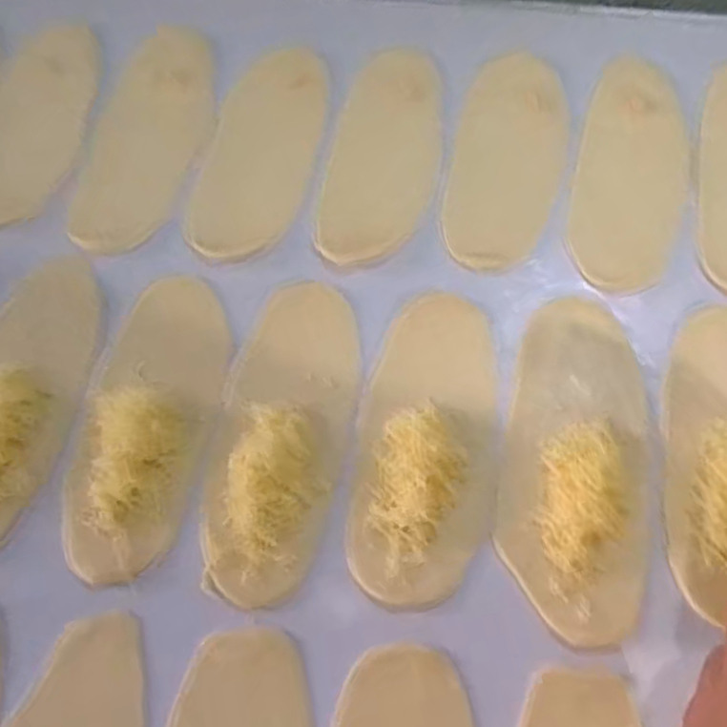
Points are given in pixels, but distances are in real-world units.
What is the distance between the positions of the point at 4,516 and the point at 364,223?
33.1 cm

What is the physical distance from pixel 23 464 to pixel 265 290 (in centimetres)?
20.5

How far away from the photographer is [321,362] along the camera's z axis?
0.513 meters

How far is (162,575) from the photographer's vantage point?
459 millimetres

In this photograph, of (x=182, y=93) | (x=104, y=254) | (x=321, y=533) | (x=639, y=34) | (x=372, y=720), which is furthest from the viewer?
(x=639, y=34)

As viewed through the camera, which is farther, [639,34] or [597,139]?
[639,34]

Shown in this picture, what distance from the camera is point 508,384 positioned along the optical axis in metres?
0.508

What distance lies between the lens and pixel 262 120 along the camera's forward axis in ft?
1.939

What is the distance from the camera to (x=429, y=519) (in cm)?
45.9

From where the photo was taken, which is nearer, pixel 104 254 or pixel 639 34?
pixel 104 254

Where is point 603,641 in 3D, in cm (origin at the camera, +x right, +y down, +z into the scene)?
(14.6, 16.9, 43.9)

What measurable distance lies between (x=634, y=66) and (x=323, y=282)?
1.065ft

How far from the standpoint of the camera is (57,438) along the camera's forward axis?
0.488m

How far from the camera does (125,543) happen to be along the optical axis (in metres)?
0.465

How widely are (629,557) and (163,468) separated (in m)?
0.306

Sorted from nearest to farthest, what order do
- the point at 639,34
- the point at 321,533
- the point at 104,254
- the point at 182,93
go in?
the point at 321,533, the point at 104,254, the point at 182,93, the point at 639,34

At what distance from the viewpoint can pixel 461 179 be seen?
22.79 inches

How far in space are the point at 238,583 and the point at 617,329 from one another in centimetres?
31.3

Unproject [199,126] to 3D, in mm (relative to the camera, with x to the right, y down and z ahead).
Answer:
(-135, -195, 594)

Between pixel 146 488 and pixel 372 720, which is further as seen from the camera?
pixel 146 488

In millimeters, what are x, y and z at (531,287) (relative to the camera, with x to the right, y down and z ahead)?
(125, -56, 535)

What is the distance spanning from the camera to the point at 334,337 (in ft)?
1.716

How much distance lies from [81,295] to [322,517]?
0.246 m
